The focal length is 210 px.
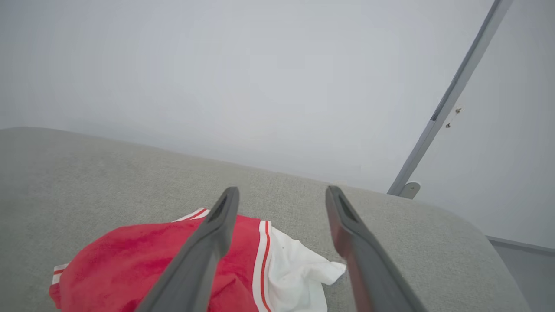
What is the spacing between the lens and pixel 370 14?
370 millimetres

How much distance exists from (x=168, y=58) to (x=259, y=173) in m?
0.32

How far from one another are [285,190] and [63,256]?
314 mm

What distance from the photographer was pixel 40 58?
0.51m

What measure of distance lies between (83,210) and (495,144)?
86.3 centimetres

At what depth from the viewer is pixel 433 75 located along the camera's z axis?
1.331ft

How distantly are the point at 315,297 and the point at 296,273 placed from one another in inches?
1.32

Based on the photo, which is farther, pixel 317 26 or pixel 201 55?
pixel 201 55

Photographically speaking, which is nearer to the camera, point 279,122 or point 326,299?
point 326,299

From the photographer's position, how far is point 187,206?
32.7 centimetres

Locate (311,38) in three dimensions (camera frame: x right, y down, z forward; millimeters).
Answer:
(65, -220, 405)

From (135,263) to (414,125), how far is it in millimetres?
538

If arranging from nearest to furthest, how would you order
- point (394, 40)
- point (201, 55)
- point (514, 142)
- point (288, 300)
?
1. point (288, 300)
2. point (394, 40)
3. point (201, 55)
4. point (514, 142)

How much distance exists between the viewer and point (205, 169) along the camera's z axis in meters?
0.41

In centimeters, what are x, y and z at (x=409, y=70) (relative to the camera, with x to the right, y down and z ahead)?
(25.5, -16.3, 40.9)

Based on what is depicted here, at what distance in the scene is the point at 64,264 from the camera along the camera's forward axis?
0.796 feet

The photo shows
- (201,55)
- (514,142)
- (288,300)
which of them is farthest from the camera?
(514,142)

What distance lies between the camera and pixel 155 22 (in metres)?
0.42

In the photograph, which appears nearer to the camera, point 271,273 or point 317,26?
point 271,273

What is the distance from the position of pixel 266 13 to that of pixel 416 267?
0.47 meters

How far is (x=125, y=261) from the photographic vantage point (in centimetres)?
20.5

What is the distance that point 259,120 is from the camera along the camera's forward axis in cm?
51.9

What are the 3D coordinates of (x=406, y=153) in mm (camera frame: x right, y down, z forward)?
(306, -5, 509)
